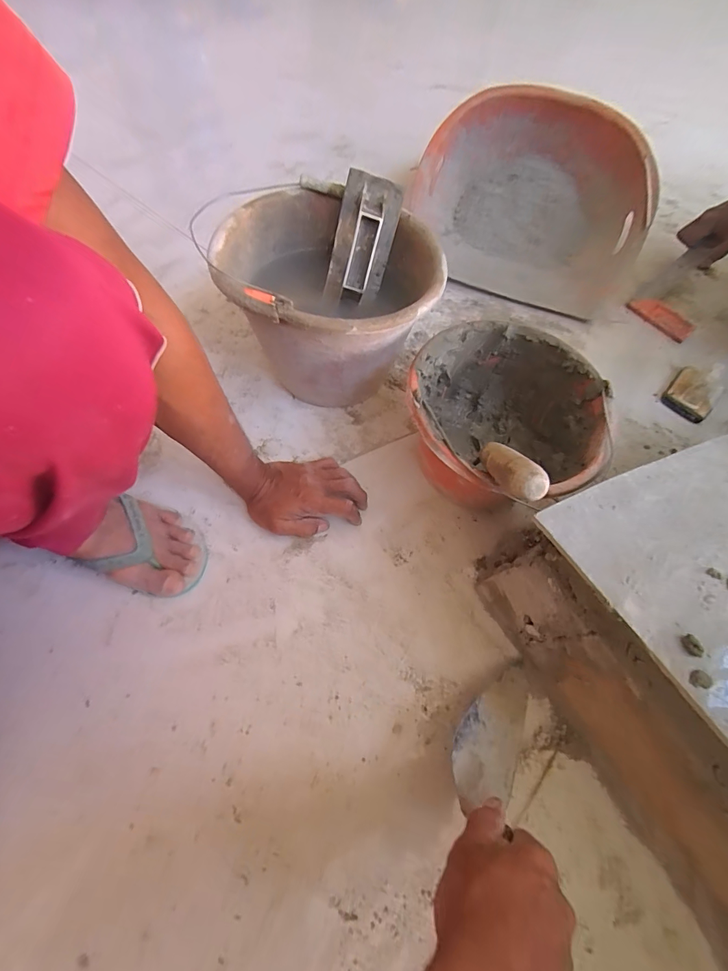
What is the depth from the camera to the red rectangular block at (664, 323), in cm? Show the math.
Opposite edges: (632, 300), (686, 338)
Real size across the line of sight ≈ 12.5 cm
Size in pixels = √((686 − 632)² + (338 − 300)²) = 66 px
Focal length ≈ 390 px
Depth = focal length × real size / size in pixels = 390 × 12.5 / 66 = 73.9 cm
